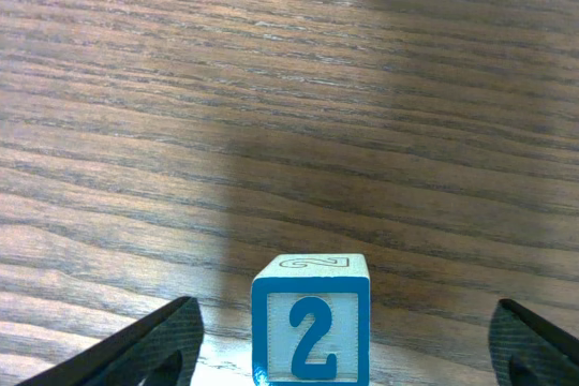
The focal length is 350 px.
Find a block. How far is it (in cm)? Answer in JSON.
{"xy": [310, 287], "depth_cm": 8.5}
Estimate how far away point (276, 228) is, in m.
0.117
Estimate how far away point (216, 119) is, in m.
0.117
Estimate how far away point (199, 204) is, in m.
0.117
